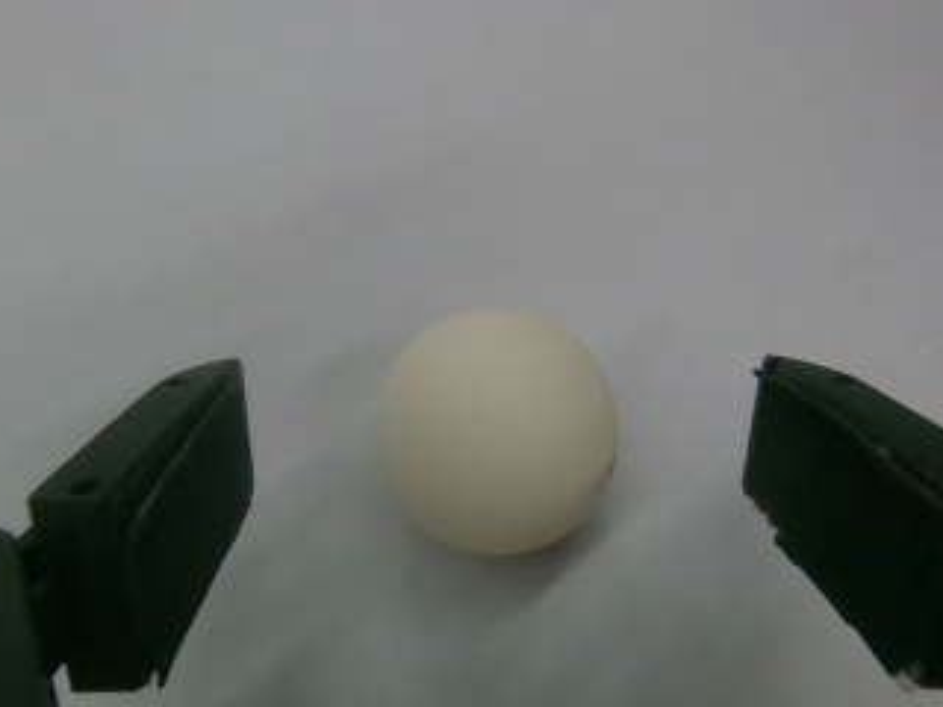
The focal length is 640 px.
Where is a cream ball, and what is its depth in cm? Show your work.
Pixel: (499, 431)
Edges: (499, 310), (499, 555)
Span in the image = 555 - 310 = 245 px
True span ≈ 3.8 cm
Distance from the camera = focal length · true span / span in the image = 640 · 3.8 / 245 = 9.9 cm
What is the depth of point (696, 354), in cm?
14.1
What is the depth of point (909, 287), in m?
0.156
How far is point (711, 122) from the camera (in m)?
0.183
